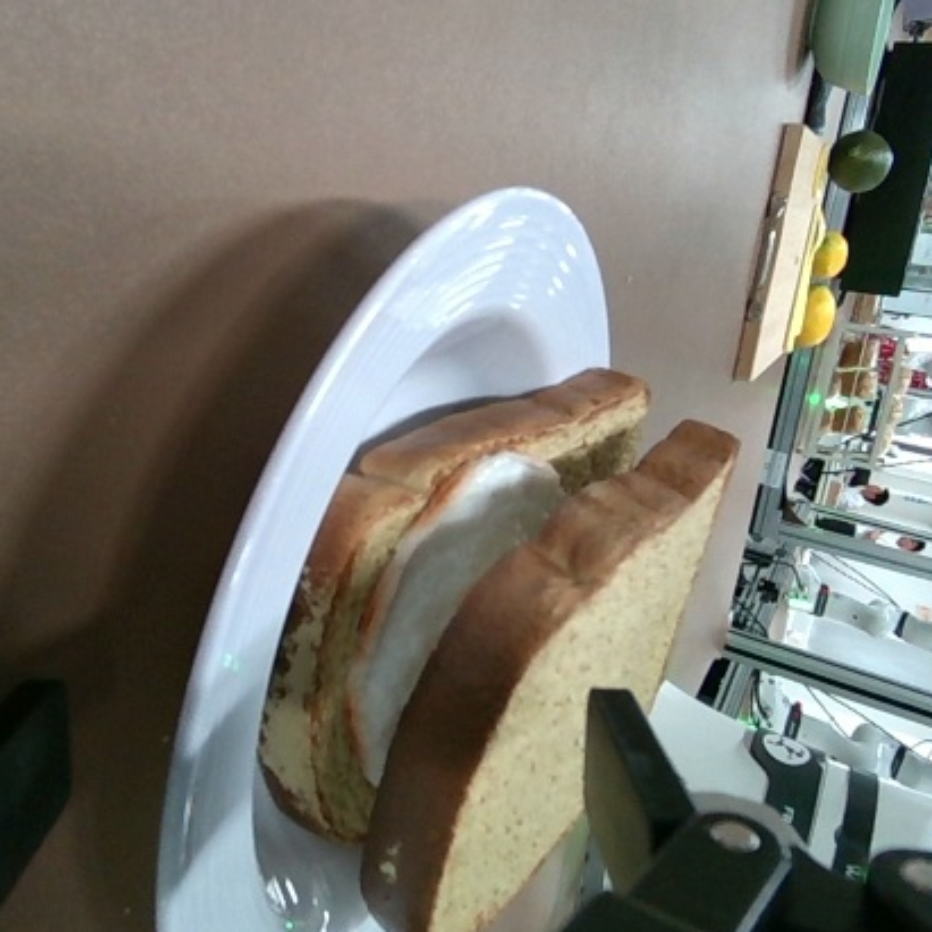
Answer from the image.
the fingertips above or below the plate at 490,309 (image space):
Below
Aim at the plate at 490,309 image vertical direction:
Up
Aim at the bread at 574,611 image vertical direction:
Up
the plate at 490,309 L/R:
Right
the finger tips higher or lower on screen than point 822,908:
Higher
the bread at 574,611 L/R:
Right
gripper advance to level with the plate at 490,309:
5.6cm
